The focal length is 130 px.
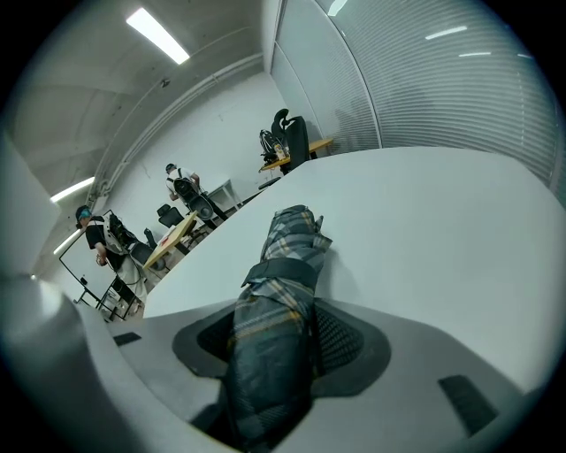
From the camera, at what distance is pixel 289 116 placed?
2.280 m

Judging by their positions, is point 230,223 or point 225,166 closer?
point 230,223

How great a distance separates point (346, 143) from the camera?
1.235 meters

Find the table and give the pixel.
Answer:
(442, 204)

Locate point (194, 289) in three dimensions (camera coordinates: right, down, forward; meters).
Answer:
(-0.201, 0.138, 0.253)

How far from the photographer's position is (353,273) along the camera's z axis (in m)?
0.147

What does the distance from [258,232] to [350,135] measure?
1.404 meters

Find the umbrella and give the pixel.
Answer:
[286, 264]

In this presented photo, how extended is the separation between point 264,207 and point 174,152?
357.4 centimetres

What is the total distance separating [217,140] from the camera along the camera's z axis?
2474 mm

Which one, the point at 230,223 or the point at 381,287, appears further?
the point at 230,223

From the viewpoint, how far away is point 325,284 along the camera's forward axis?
0.502 feet

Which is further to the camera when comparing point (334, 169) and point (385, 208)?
point (334, 169)

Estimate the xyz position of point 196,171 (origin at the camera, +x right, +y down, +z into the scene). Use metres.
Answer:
(-2.054, -1.358, 2.708)

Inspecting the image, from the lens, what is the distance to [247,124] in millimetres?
2412

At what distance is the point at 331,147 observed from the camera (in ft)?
5.257

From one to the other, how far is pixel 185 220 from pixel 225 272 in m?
1.412

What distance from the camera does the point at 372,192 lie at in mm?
250

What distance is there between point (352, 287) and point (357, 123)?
1373mm
